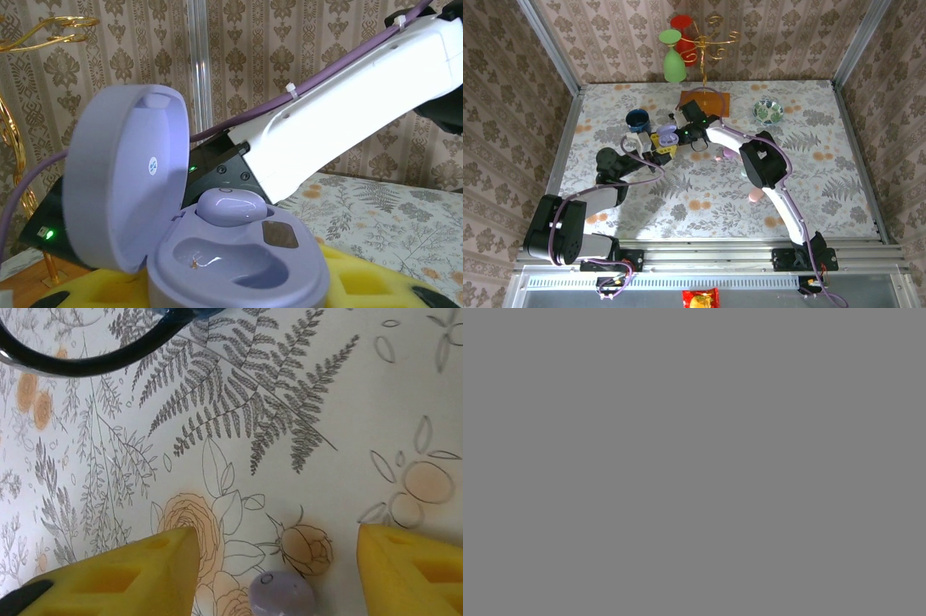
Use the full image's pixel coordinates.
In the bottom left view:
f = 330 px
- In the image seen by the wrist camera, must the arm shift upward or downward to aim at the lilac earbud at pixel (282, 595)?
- Shift down, then it points at the lilac earbud at pixel (282, 595).
